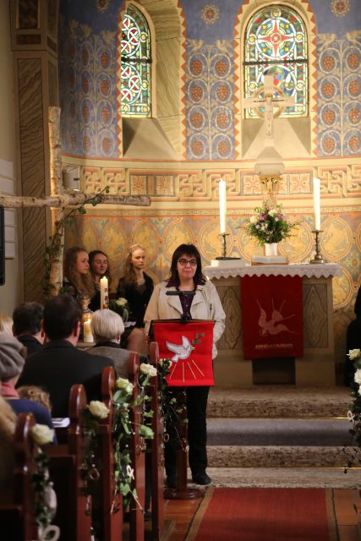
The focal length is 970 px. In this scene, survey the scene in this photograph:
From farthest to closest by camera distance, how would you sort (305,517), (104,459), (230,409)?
(230,409), (305,517), (104,459)

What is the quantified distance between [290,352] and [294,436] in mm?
1604

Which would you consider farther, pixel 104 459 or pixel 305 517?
pixel 305 517

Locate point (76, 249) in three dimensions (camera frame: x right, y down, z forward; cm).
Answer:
(-103, -21, 956)

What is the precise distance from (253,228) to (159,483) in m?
4.58

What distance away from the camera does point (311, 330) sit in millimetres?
9484

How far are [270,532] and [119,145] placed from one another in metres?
6.53

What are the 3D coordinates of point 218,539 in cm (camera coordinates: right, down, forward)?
(23, 160, 573)

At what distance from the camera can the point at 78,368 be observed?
14.5 feet

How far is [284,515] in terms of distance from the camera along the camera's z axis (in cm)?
624

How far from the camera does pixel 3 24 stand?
31.4 feet

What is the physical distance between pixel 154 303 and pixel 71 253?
8.88ft

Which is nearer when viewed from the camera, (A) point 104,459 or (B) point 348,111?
(A) point 104,459

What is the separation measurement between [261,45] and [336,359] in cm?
398

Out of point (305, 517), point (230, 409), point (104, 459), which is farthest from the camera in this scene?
point (230, 409)

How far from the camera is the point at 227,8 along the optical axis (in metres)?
11.8

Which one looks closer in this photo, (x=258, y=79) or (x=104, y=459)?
(x=104, y=459)

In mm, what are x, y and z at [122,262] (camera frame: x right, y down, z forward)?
(-679, -93, 11242)

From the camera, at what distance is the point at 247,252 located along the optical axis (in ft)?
37.9

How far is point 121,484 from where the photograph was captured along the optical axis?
4.55 meters

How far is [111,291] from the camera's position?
11047 millimetres

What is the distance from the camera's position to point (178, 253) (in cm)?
688

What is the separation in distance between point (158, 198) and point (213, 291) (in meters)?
4.63
